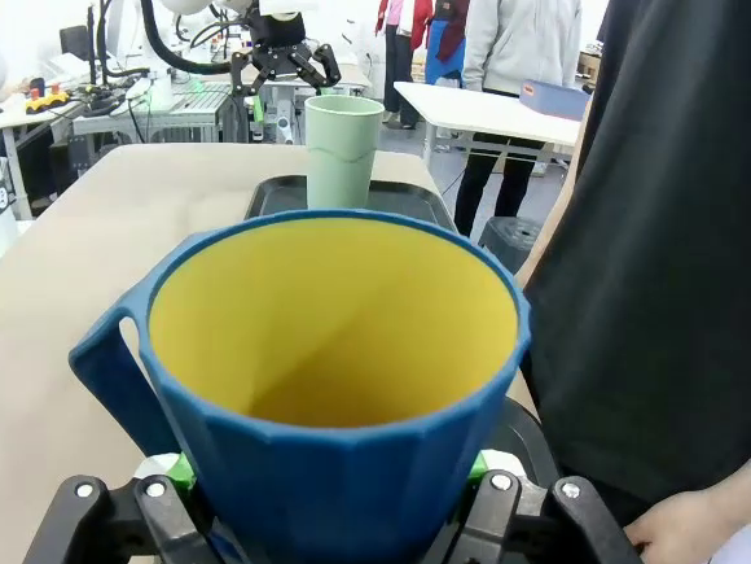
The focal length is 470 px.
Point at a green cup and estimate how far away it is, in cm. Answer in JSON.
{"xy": [341, 122], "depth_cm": 46.3}
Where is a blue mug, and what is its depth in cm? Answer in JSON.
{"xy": [332, 353], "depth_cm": 13.5}
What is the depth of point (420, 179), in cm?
76.0
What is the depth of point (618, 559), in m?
0.067
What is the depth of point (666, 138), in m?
0.251
